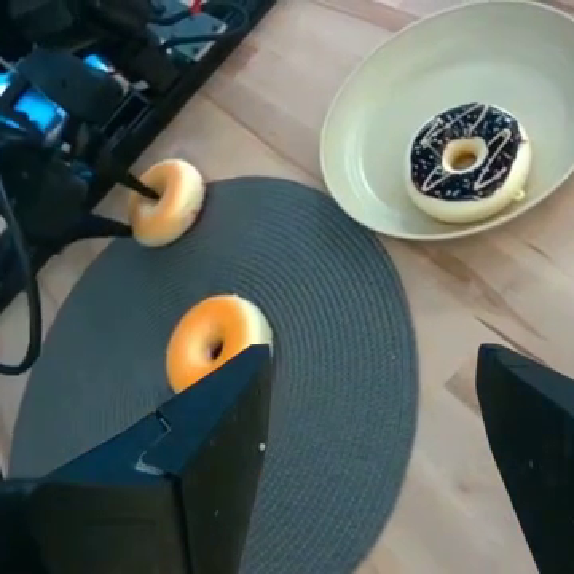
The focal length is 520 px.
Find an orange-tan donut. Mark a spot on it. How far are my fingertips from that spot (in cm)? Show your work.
Where the fingertips would meet: at (385, 371), depth: about 10.9 cm
Orange-tan donut: at (222, 326), depth: about 36.1 cm
Forward = object depth - fingertip depth = 36.1 - 10.9 = 25.2 cm
Right of the fingertips: about -8.9 cm
Down from the fingertips: about 1.2 cm
Distance = sqrt(forward^2 + right^2 + down^2) = sqrt(25.2^2 + (-8.9)^2 + 1.2^2) = 26.8 cm
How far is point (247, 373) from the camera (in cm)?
8.7
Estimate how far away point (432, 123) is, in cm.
34.5
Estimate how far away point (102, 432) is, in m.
0.41
